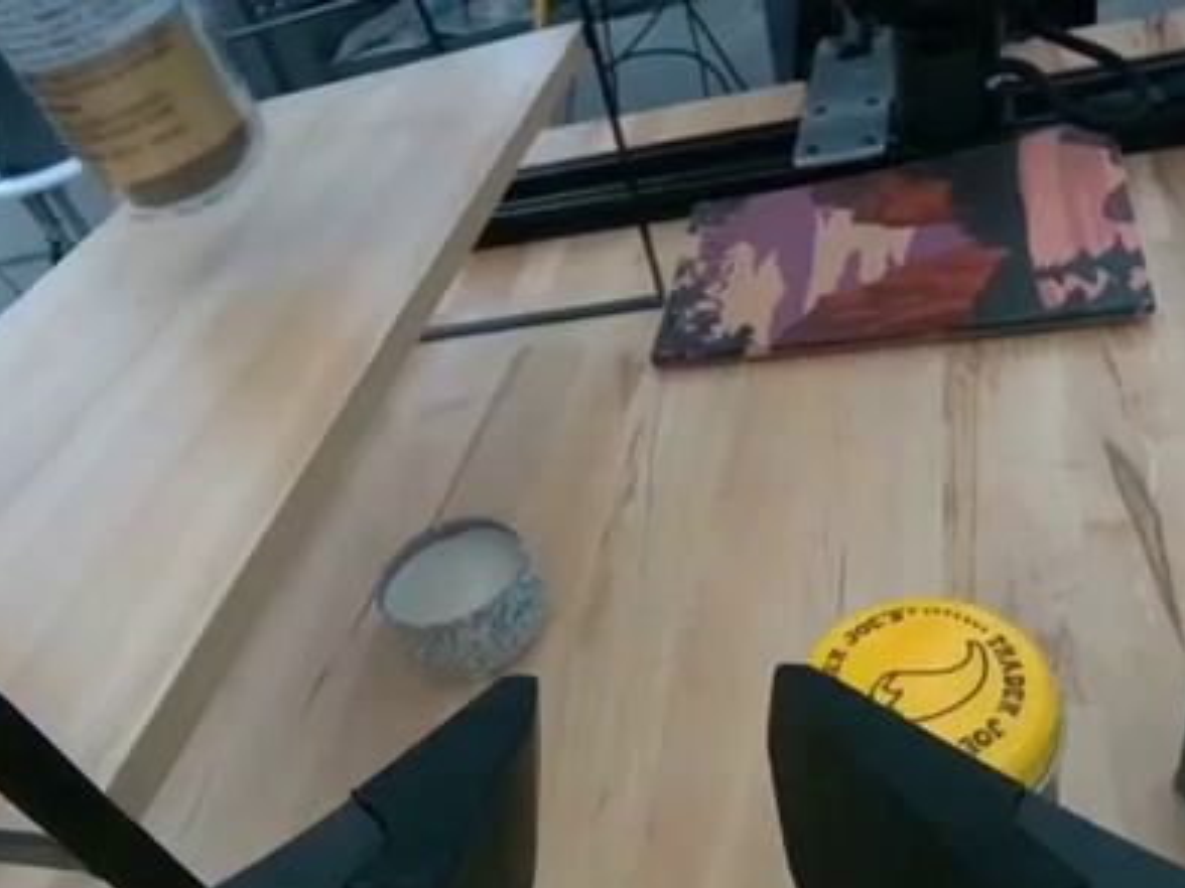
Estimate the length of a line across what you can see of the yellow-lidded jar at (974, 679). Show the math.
Actual span ≈ 4.3 cm
Endpoints: (856, 613), (1061, 728)
Span in pixels = sqrt((1061 - 856)^2 + (728 - 613)^2) = 235 px
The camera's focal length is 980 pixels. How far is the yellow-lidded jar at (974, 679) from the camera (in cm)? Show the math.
Distance from the camera = focal length * actual span / span in pixels = 980 * 4.3 / 235 = 17.9 cm
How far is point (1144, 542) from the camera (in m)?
0.327
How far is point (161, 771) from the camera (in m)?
0.186
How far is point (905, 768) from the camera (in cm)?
8.0
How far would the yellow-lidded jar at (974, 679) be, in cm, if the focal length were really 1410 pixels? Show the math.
Distance from the camera = focal length * actual span / span in pixels = 1410 * 4.3 / 235 = 25.8 cm
